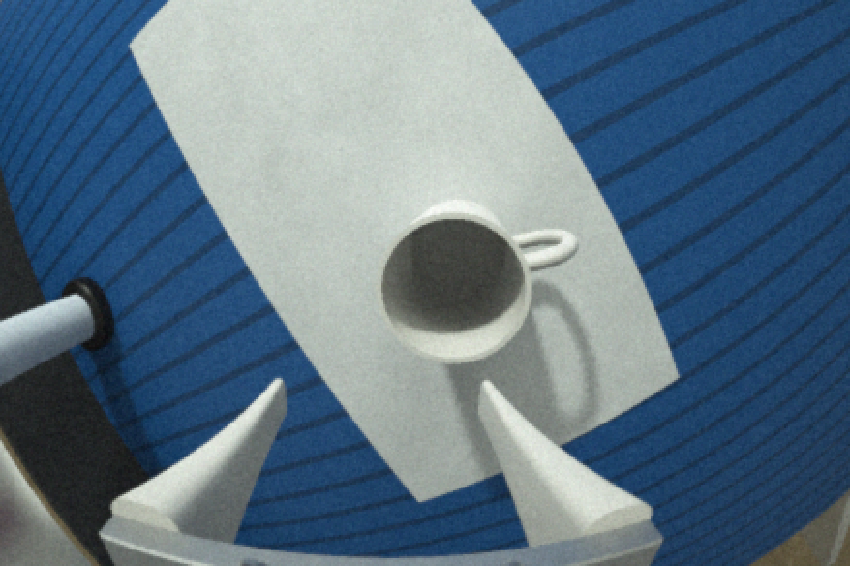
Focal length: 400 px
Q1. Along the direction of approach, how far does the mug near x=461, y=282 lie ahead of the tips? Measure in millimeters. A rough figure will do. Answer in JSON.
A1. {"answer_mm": 180}

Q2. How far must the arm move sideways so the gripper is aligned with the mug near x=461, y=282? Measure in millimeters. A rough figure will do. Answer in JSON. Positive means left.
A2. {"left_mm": -59}

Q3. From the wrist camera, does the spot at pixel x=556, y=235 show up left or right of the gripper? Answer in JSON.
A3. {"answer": "right"}

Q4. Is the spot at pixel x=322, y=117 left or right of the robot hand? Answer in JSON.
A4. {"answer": "left"}

